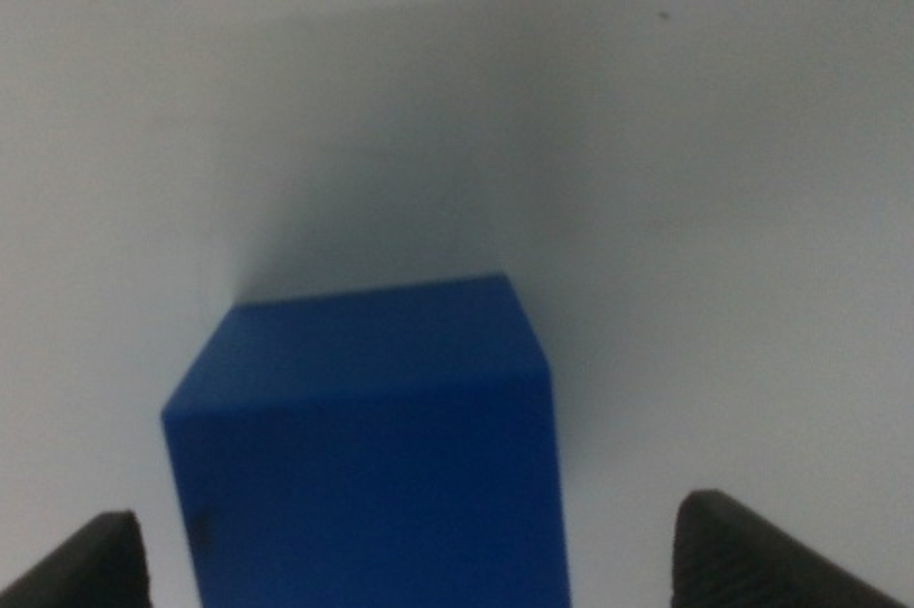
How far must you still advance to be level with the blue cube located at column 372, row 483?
0.006 metres

